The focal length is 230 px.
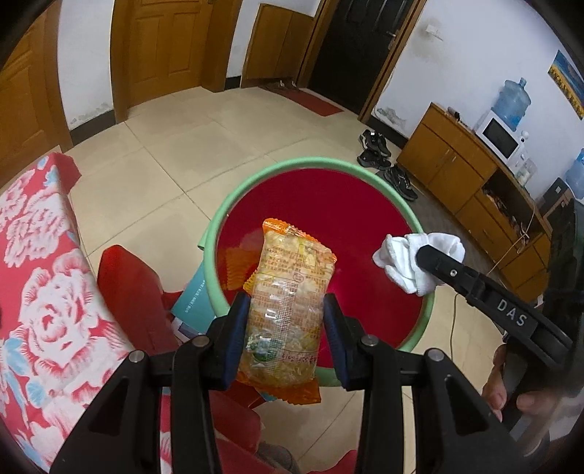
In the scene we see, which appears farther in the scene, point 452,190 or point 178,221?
point 452,190

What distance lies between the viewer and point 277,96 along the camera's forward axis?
1732 mm

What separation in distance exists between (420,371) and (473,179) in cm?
156.0

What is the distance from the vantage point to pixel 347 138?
1.552 metres

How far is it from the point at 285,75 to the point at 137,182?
1.921m

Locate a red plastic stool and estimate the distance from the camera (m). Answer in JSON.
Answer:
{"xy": [128, 277], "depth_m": 0.212}

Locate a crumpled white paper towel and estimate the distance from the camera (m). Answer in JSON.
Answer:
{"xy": [404, 255], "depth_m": 0.148}

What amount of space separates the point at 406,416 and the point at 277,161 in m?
1.334

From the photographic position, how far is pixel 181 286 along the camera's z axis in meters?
0.659

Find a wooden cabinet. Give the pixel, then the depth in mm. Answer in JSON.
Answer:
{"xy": [457, 164], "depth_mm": 1084}

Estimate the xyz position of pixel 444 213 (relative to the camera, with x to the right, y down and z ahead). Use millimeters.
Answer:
(1114, -202, 1324)

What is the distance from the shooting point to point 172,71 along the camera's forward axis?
49.04 inches

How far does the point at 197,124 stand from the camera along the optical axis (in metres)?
1.193

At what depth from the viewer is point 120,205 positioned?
2.467 ft

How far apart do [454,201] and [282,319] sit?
1.620 metres

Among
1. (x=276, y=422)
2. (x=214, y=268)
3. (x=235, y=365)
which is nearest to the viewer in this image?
(x=235, y=365)

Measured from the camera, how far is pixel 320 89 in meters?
2.075

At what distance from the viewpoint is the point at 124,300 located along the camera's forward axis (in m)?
0.185

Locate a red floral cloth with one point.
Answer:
(36, 274)

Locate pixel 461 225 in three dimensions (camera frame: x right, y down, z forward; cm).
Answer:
(127.1, -11.4, 130.4)

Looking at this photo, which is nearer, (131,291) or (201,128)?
(131,291)
